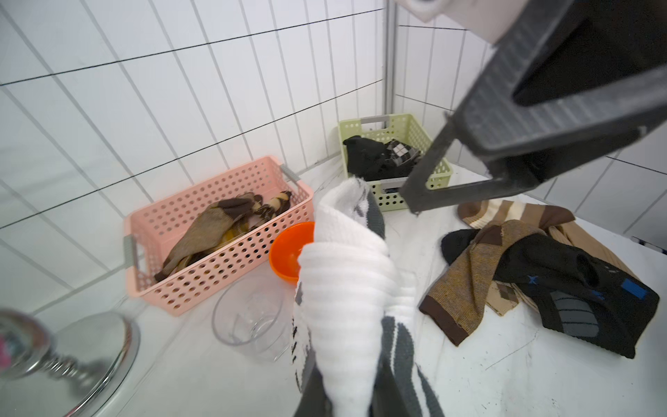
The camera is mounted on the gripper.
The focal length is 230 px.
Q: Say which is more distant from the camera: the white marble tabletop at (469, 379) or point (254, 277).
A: Point (254, 277) is the more distant one.
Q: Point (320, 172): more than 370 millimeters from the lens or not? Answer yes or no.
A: yes
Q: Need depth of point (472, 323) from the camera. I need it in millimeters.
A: It's roughly 323 millimeters from the lens.
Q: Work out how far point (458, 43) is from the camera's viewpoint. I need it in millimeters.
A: Estimated at 540 millimeters.
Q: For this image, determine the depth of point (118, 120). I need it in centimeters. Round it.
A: I'd say 39 centimeters.
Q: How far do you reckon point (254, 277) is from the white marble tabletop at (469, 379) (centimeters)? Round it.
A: That's roughly 34 centimeters.
